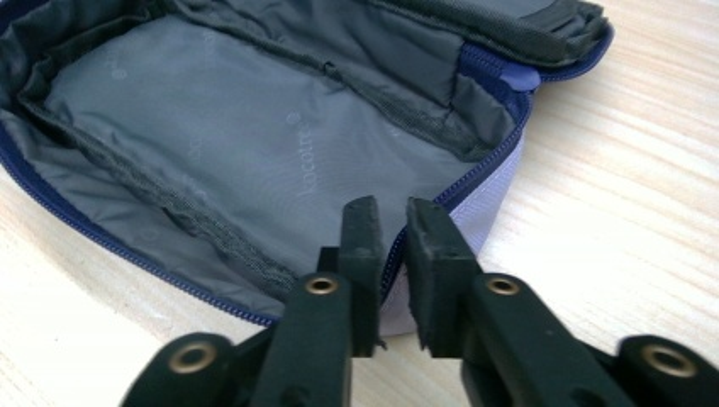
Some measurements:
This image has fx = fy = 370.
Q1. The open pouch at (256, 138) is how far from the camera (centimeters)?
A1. 17.5 centimeters.

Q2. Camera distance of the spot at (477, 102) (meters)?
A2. 0.167 meters.

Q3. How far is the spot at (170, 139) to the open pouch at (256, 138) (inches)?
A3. 1.7 inches.

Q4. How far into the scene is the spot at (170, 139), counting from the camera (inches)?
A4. 6.9 inches.

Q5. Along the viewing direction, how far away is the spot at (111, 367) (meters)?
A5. 0.132 meters.

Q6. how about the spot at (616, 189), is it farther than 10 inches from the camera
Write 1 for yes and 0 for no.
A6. 0

